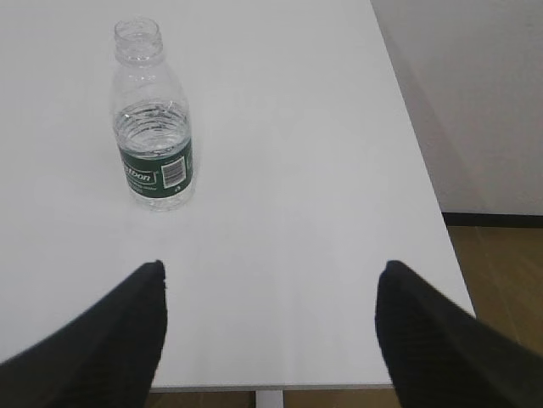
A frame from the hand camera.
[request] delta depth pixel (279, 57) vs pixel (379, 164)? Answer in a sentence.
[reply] The gap is 9.5 centimeters.
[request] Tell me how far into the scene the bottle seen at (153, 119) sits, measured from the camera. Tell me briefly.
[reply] Maybe 30.9 centimeters.
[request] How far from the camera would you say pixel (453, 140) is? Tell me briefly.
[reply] Depth: 100.0 centimeters.
